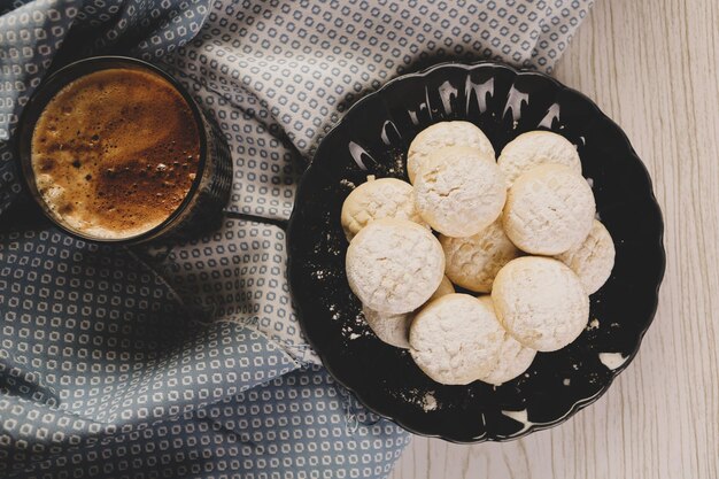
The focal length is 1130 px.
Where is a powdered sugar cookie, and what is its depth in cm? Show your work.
Pixel: (394, 265)
Endpoints: (346, 269), (443, 261)
Span in pixels = sqrt((443 - 346)^2 + (269 - 261)^2) = 97 px
True span ≈ 4.4 cm
Depth = focal length * true span / span in pixels = 1130 * 4.4 / 97 = 51.3 cm
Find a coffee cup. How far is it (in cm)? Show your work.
Pixel: (123, 153)
Endpoints: (24, 111), (226, 199)
Span in pixels = sqrt((226 - 24)^2 + (199 - 111)^2) = 220 px
True span ≈ 10.4 cm
Depth = focal length * true span / span in pixels = 1130 * 10.4 / 220 = 53.4 cm
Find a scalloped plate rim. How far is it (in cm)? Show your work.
Pixel: (613, 371)
Endpoints: (386, 82), (569, 416)
Span in pixels = sqrt((569 - 386)^2 + (416 - 82)^2) = 381 px
True span ≈ 18.5 cm
Depth = focal length * true span / span in pixels = 1130 * 18.5 / 381 = 54.9 cm
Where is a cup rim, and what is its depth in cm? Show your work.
Pixel: (52, 92)
Endpoints: (36, 90), (187, 207)
Span in pixels = sqrt((187 - 36)^2 + (207 - 90)^2) = 191 px
True span ≈ 8.9 cm
Depth = focal length * true span / span in pixels = 1130 * 8.9 / 191 = 52.7 cm
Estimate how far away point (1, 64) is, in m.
0.536
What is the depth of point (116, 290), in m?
0.574
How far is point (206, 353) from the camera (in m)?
0.563
